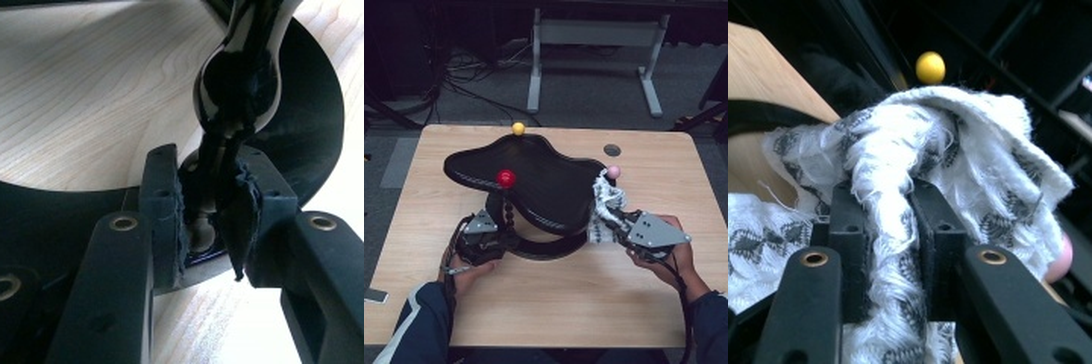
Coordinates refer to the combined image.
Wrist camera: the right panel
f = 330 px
I'm trying to figure out how much farther back the spot at pixel (x=1010, y=22) is than the white patterned cloth at (x=898, y=167). Any idea? Answer in feet.
5.2 ft.
Measure the spot at pixel (x=1010, y=22) to the white patterned cloth at (x=898, y=167), straight line. Answer in feet.
6.0 ft.
is the spot at pixel (x=895, y=317) further away than 0.5 ft from cam
No.
